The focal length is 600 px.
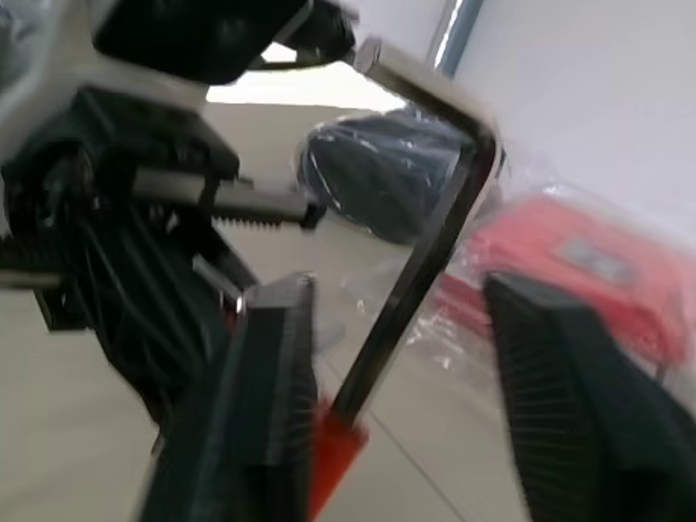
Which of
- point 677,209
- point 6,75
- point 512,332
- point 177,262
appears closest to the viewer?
point 512,332

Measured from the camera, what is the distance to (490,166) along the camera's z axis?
0.375 feet

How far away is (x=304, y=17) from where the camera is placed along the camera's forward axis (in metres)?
0.159

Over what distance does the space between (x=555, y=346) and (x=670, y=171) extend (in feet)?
2.576

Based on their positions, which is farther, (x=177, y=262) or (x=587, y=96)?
(x=587, y=96)

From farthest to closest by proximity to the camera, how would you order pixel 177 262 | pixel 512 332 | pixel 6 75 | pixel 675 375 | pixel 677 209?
1. pixel 677 209
2. pixel 675 375
3. pixel 6 75
4. pixel 177 262
5. pixel 512 332

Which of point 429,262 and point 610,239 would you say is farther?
point 610,239

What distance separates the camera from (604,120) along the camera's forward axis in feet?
2.643

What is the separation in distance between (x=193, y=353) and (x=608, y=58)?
0.809m

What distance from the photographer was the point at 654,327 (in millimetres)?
454

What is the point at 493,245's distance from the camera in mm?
490

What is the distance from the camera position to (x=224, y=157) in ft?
0.539

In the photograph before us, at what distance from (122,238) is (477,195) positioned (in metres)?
0.081

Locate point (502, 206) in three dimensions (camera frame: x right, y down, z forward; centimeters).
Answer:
(14.6, -5.2, 57.9)

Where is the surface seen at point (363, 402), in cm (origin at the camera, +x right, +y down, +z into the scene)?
(0.3, 2.7, 11.4)

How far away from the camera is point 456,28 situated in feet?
3.021

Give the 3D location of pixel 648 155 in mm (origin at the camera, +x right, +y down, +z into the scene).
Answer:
(378, -132, 773)

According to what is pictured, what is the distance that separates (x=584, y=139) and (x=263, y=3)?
30.22 inches

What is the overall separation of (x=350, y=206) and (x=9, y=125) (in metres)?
0.416

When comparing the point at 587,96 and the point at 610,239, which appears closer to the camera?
the point at 610,239

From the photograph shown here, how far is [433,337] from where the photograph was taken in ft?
1.463

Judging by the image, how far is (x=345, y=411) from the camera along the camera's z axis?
0.371ft
